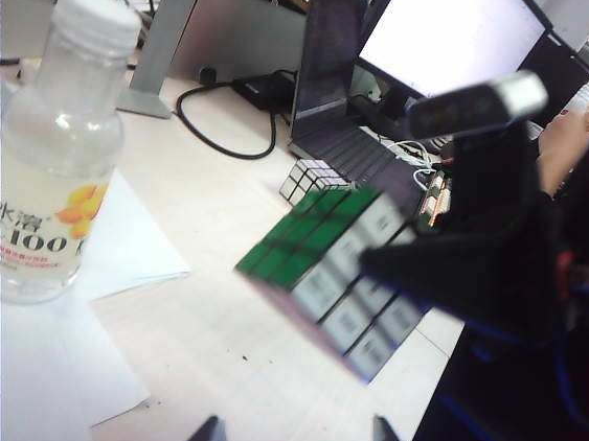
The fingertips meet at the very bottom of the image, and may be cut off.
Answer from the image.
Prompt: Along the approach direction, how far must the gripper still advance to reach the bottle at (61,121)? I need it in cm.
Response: 19.0 centimetres

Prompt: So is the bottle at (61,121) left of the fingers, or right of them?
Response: left

